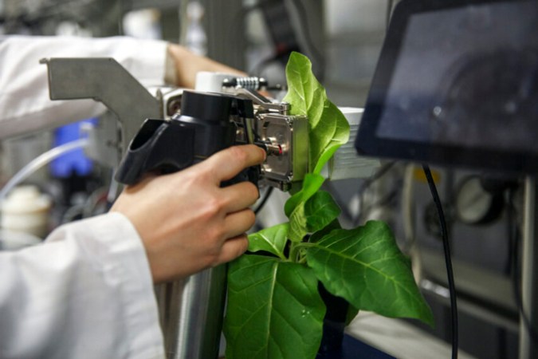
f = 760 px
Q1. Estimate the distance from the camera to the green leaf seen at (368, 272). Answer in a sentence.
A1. The camera sees the green leaf seen at (368, 272) at a depth of 0.712 m.

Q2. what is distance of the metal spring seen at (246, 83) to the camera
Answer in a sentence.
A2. The metal spring seen at (246, 83) lies at roughly 0.881 m from the camera.

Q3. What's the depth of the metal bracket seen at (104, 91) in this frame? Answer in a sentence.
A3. Measured from the camera, the metal bracket seen at (104, 91) is 0.857 m away.

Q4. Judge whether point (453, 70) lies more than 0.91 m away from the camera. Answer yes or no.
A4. no

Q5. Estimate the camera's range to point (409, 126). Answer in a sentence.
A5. Point (409, 126) is at a depth of 0.698 m.

